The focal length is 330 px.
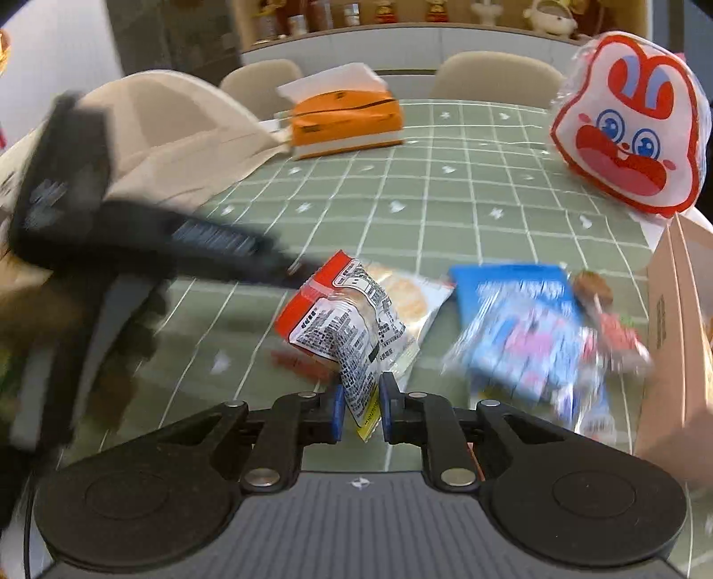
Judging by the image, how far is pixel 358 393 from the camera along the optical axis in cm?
11.9

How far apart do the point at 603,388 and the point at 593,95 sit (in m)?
0.326

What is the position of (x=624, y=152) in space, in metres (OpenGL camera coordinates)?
(0.298, 0.167, -0.256)

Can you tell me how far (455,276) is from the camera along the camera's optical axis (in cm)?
23.6

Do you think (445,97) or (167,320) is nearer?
(167,320)

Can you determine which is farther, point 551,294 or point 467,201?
point 467,201

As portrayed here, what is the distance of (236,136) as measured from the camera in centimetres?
44.6

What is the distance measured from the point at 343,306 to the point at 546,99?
83.0 centimetres

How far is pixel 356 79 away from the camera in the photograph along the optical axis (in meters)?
0.388

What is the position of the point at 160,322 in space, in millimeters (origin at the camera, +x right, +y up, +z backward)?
(-173, -18, -254)

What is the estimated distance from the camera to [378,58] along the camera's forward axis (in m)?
1.020

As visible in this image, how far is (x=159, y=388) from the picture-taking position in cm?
20.7

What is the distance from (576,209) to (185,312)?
1.312ft

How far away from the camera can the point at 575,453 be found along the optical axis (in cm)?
5.6

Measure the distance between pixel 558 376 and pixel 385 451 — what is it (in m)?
0.102

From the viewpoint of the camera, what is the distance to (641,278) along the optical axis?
0.219m

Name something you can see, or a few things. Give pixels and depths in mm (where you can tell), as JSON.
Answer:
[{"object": "rice cracker packet", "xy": [410, 298], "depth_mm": 214}, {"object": "green checked tablecloth", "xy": [446, 200], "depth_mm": 322}, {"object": "blue snack packet", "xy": [521, 321], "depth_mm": 180}, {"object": "small red-and-white snack packet", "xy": [352, 330]}]

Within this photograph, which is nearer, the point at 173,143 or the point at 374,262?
the point at 374,262
